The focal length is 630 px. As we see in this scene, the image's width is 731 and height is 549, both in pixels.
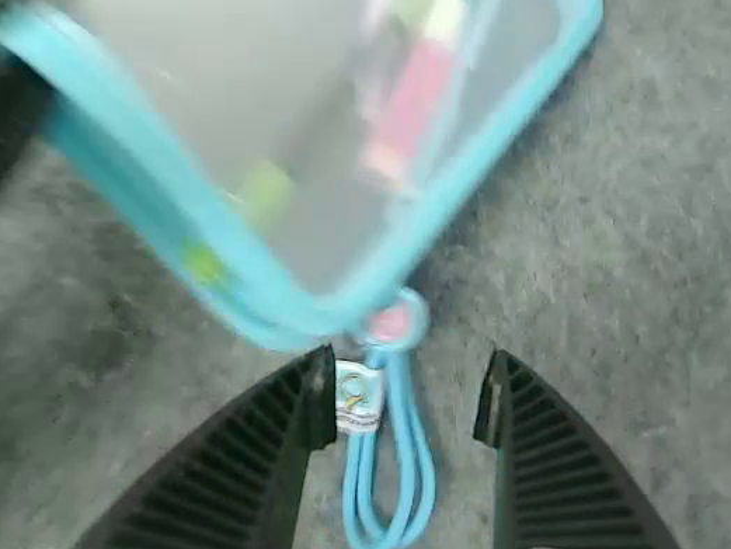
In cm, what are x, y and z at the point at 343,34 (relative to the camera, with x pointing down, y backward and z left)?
(-10.2, -27.0, 0.9)

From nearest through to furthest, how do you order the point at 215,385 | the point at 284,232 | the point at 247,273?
the point at 247,273 < the point at 284,232 < the point at 215,385

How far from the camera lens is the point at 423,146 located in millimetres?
276

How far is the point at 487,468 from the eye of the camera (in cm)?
28.0

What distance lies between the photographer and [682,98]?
297 mm

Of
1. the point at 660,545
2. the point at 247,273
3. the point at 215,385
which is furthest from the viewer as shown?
the point at 215,385

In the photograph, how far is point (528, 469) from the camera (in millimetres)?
96

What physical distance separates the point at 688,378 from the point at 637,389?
2.5 centimetres

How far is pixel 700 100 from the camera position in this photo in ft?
0.98

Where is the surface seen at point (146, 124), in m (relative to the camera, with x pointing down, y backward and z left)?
(-0.039, -0.169, 0.057)

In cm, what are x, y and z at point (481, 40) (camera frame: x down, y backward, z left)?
(-10.8, -28.9, -5.4)

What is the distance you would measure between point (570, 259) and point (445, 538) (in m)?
0.14

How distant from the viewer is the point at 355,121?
268mm

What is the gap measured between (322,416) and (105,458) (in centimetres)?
18.2

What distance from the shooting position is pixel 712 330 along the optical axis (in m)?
0.29

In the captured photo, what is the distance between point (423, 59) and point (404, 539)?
211 millimetres

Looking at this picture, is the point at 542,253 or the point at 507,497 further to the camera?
the point at 542,253

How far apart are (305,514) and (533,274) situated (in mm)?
146

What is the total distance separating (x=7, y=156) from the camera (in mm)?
174

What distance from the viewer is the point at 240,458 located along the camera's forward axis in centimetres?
10.2

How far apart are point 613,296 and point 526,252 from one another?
4.6 cm

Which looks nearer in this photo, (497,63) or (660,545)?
(660,545)

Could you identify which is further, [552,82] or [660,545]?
[552,82]
